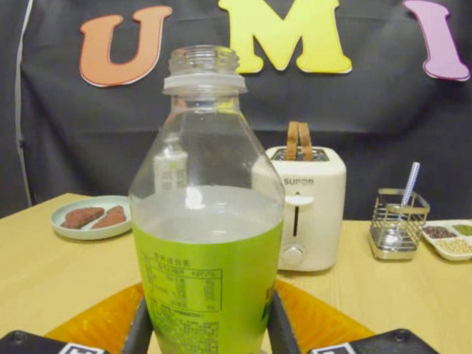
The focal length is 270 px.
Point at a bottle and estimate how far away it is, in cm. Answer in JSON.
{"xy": [207, 214], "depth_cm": 9.3}
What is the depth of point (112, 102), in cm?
71.5
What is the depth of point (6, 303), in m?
0.246
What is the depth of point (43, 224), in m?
0.547
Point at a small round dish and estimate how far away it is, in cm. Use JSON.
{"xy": [106, 202], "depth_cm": 62.9}
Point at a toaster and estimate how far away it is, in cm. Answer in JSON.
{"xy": [315, 179], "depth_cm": 33.5}
